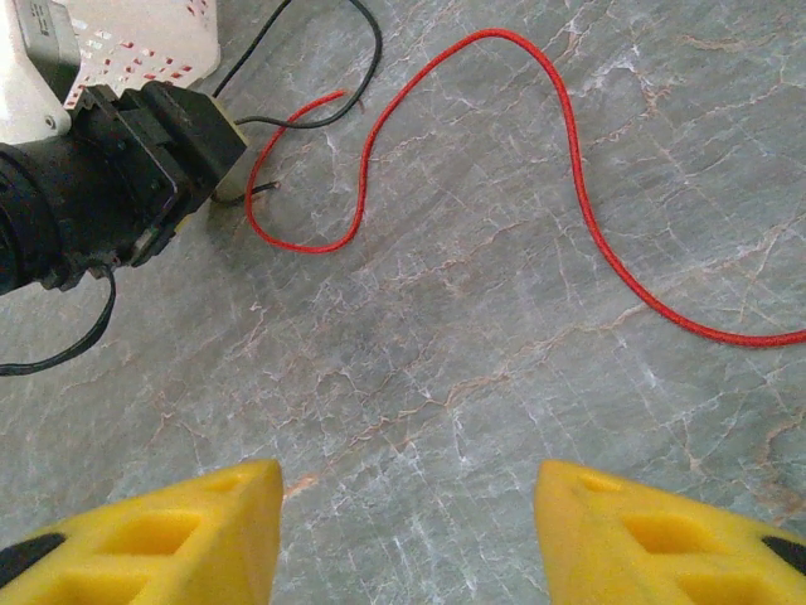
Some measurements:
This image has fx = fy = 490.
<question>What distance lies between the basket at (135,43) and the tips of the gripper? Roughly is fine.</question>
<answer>around 0.33 m</answer>
